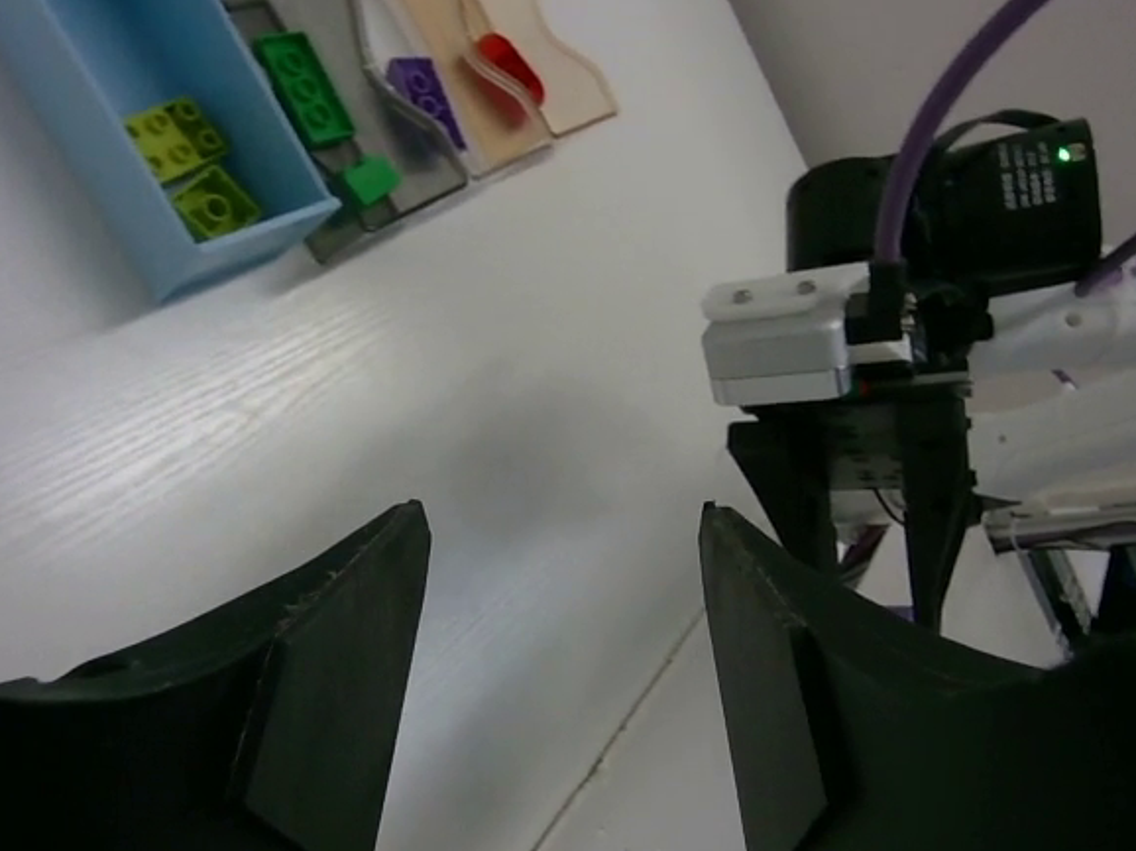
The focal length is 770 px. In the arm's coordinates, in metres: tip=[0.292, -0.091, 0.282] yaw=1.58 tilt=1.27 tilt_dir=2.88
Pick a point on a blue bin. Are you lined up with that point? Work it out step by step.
Blue bin: at (105, 36)
Where the gripper would land if lowered vertically: (184, 606)
Offset right in the image ≈ -0.076 m
Offset up in the image ≈ 0.273 m
Image right, in the arm's axes = (cos(yaw), sin(yaw)) = (cos(1.58), sin(1.58)) = (-0.009, 1.000)
Image up, in the arm's axes = (-sin(yaw), cos(yaw)) = (-1.000, -0.009)
Move = offset right × image right + offset up × image up = -0.076 × (-0.009, 1.000) + 0.273 × (-1.000, -0.009) = (-0.272, -0.078) m
Target = tip + move = (0.292, -0.091) + (-0.272, -0.078) = (0.020, -0.169) m
Length of the move = √((-0.272)² + (-0.078)²) = 0.283 m
Lined up (within 0.02 m)? 0.283 ≥ 0.02, so no
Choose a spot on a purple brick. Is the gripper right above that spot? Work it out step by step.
Purple brick: at (415, 75)
Where the gripper would land if lowered vertically: (184, 606)
Offset right in the image ≈ 0.082 m
Offset up in the image ≈ 0.325 m
Image right, in the arm's axes = (cos(yaw), sin(yaw)) = (cos(1.58), sin(1.58)) = (-0.009, 1.000)
Image up, in the arm's axes = (-sin(yaw), cos(yaw)) = (-1.000, -0.009)
Move = offset right × image right + offset up × image up = 0.082 × (-0.009, 1.000) + 0.325 × (-1.000, -0.009) = (-0.326, 0.079) m
Target = tip + move = (0.292, -0.091) + (-0.326, 0.079) = (-0.034, -0.012) m
Length of the move = √((-0.326)² + 0.079²) = 0.335 m
Lined up (within 0.02 m)? 0.335 ≥ 0.02, so no
